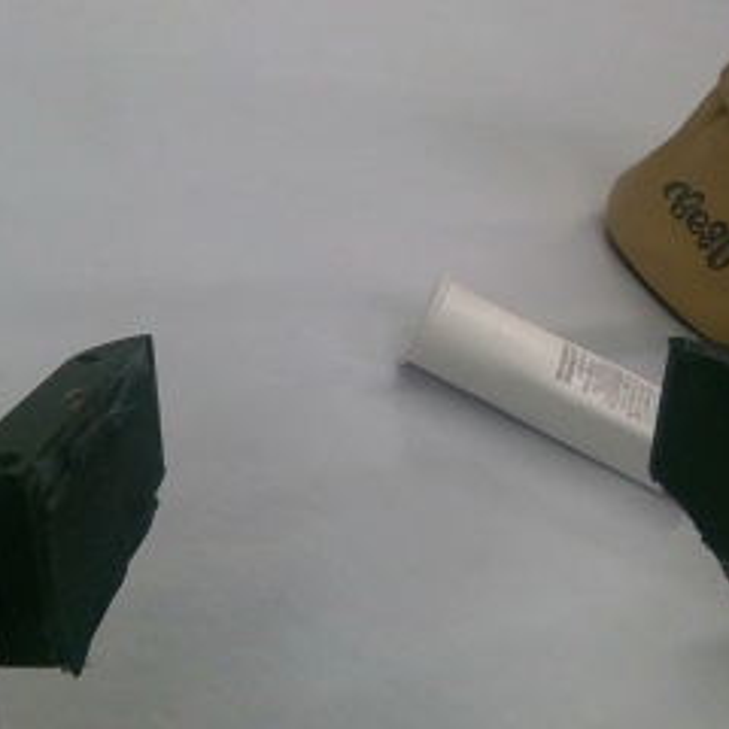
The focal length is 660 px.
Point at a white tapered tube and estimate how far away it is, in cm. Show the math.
Location: (520, 369)
Opposite edges: (529, 422), (569, 344)
Span in pixels = √((569 − 529)² + (422 − 344)²) = 88 px
True span ≈ 2.3 cm
Distance from the camera = focal length × true span ÷ span in pixels = 660 × 2.3 ÷ 88 = 17.2 cm
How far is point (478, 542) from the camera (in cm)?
15.8
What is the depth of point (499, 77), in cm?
29.8
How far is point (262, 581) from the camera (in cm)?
14.1
